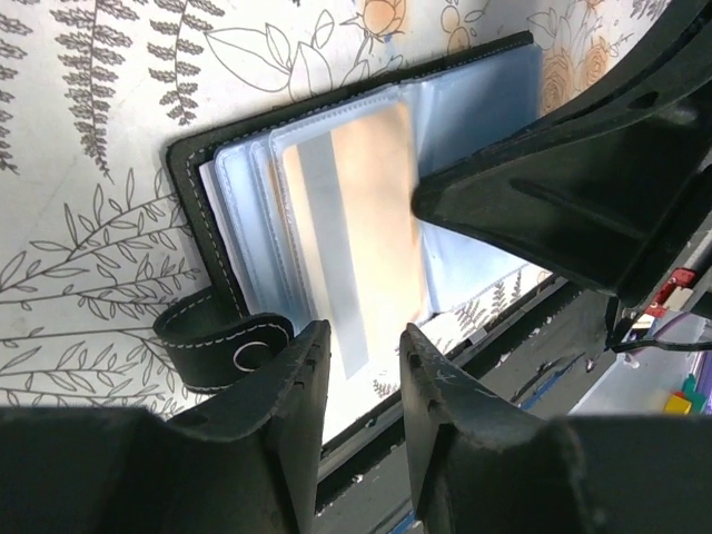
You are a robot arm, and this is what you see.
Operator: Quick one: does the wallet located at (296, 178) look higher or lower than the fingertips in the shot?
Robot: higher
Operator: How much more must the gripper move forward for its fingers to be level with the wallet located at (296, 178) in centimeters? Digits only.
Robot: 2.7
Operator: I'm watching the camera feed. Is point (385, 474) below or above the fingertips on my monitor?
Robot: below
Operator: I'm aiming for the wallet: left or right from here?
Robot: left
